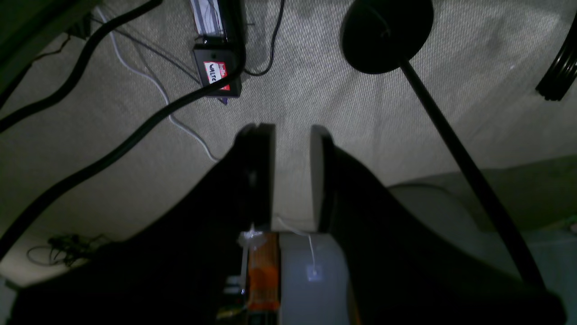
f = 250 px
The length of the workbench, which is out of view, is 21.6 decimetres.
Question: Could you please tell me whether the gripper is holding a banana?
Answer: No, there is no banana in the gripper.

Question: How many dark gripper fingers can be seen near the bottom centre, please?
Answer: Two fingers

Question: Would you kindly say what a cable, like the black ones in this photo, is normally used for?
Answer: Carrying power or signals

Question: Judging from the image, how far is the point at (312, 292) from the red name label near (216, 74)? Give it in centimetres. Leave out the unit.
Answer: 127

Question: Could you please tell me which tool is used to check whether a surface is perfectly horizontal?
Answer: A spirit level

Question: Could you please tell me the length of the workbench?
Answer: The workbench is 21.6 decimetres long.

Question: Distance to the point at (265, 268) exceeds distance to the red name label near (216, 74) by how much? Give it in centimetres. Leave out the unit.
Answer: 86

